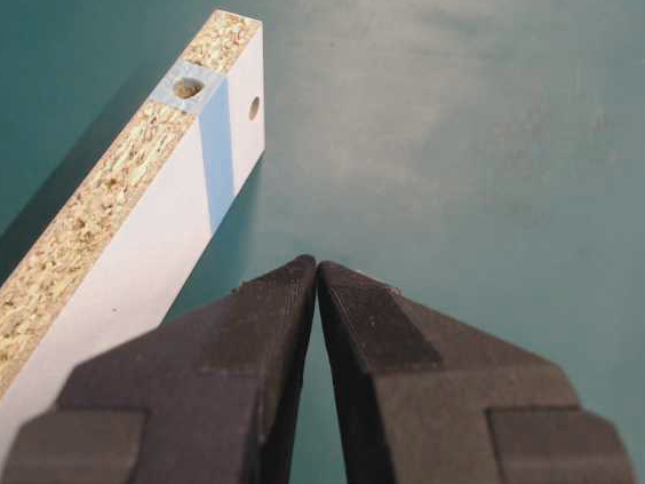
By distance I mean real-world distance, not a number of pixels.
Judging from the image, how far is the spot at pixel (612, 171) from the spot at pixel (536, 63)?

52 millimeters

In the actual world, the spot at pixel (399, 147) is how far from the spot at pixel (570, 360)?

80 millimeters

Need depth of the spot at pixel (570, 360) from the camera.

178 millimeters

